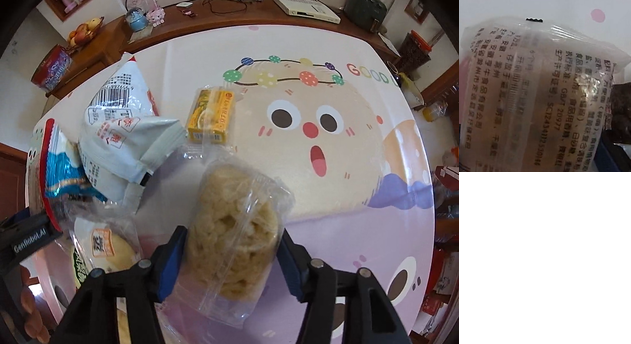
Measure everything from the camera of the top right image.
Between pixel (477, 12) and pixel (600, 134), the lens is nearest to pixel (600, 134).
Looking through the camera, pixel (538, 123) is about 3.1 inches away.
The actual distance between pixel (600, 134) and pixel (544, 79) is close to 1.5 inches.
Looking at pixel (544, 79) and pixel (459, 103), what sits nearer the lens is pixel (544, 79).
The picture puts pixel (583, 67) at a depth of 3.2 inches.
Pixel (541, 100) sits 3.1 inches from the camera.
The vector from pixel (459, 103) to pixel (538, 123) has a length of 3.0 inches.
